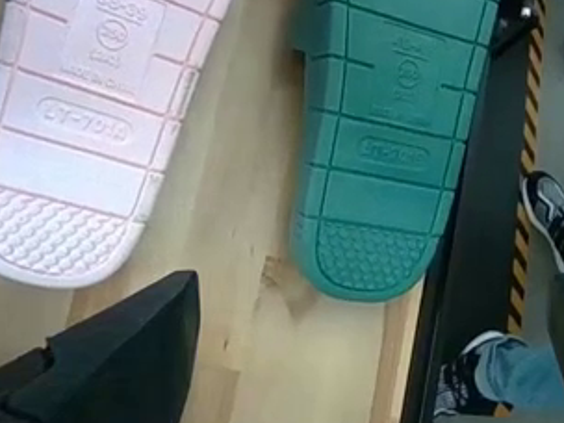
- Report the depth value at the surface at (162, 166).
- Around 276 mm.
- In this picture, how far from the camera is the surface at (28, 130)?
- That's 254 mm.
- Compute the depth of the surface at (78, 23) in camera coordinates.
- Approximately 253 mm.
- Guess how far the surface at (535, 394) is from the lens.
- 1081 mm, roughly.
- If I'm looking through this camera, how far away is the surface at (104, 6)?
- Somewhere near 256 mm.
